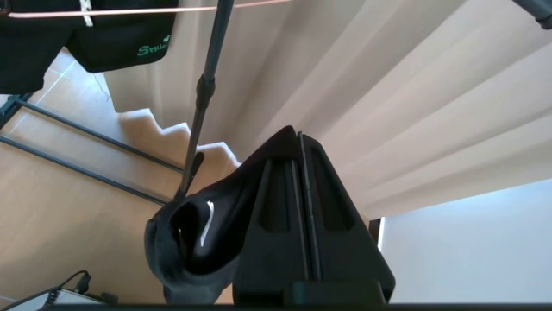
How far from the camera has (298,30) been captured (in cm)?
68.5

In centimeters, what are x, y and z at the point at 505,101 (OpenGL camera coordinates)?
(54.6, 12.7, -65.7)

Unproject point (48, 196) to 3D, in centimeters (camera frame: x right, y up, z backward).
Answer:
(-88.6, -16.1, -107.4)

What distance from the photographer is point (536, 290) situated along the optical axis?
2.494 feet

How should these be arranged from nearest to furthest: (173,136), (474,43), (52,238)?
(474,43) < (52,238) < (173,136)

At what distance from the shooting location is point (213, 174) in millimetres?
1357

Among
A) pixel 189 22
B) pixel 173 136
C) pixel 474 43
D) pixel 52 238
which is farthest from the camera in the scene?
pixel 173 136

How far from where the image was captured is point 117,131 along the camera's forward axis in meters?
1.26

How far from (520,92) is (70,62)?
166.8 cm

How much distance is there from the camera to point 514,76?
59.4cm

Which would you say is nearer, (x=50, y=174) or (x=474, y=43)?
(x=474, y=43)

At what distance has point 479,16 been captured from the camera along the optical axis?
52.1 centimetres

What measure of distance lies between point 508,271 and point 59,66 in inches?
74.68

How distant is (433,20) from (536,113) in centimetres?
35.9

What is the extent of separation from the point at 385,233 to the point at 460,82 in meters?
0.88

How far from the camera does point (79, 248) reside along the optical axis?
1.06m

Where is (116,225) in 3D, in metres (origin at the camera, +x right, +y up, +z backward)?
(-0.651, -0.284, -1.128)

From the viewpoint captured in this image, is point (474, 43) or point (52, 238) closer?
point (474, 43)

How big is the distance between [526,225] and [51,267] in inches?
62.82

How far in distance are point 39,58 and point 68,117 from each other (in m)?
0.77

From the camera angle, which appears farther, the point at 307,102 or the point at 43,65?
the point at 307,102

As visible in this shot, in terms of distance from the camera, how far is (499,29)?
0.53 metres

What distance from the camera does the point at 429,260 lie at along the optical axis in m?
1.08
